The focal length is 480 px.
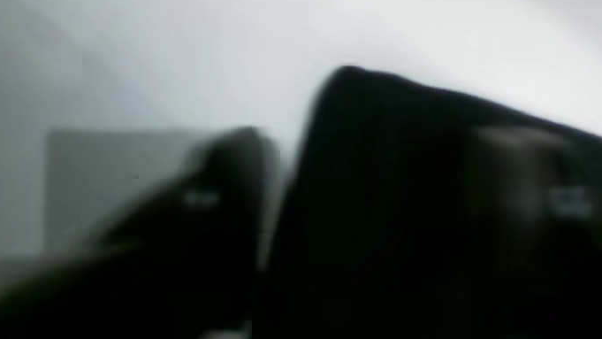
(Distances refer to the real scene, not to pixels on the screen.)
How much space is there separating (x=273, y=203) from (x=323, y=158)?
0.015m

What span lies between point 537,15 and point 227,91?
0.078 m

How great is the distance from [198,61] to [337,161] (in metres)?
0.046

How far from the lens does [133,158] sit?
129 mm

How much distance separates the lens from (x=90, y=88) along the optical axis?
0.130 metres

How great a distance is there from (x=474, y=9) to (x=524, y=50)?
0.016 metres

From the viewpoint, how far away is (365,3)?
0.117 metres

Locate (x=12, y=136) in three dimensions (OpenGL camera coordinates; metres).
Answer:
(-0.072, 0.008, -0.135)

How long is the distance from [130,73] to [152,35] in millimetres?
11

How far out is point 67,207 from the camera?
0.132 metres

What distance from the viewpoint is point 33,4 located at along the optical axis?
13.4 cm

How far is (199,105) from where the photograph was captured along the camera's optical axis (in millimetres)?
125

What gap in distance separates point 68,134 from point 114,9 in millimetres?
34

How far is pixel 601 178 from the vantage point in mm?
101

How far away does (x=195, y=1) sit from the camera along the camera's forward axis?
12.5 cm

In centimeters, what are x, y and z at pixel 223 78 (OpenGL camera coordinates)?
(-1.9, 2.3, -12.4)

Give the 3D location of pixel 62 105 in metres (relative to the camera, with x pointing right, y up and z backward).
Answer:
(-0.059, 0.016, -0.132)

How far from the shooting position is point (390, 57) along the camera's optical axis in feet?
0.377
